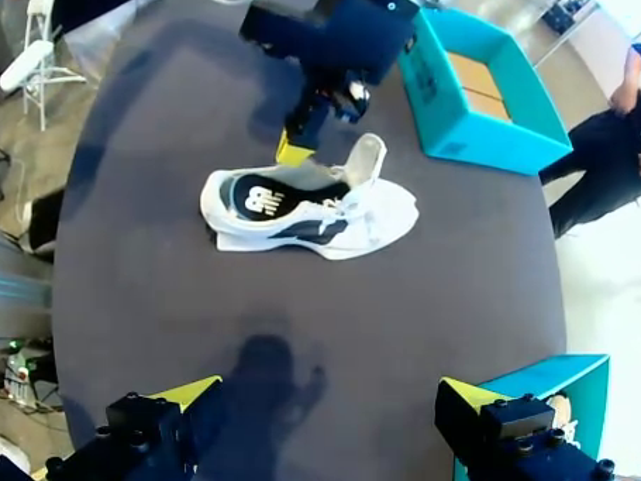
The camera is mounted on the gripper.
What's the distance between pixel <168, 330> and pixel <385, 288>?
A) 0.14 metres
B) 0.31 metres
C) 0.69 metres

B

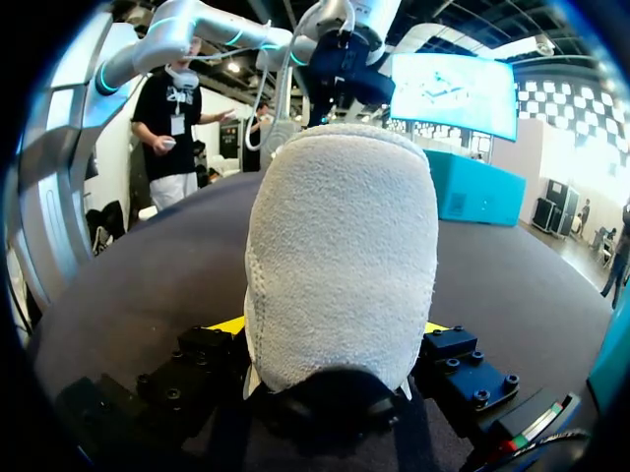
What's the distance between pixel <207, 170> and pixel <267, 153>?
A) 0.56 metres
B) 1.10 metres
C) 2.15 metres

B

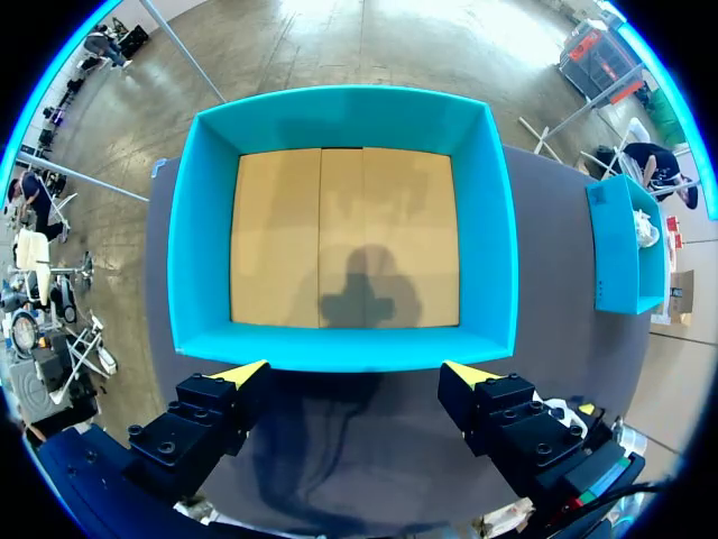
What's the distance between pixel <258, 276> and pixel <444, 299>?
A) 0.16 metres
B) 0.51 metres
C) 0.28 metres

C

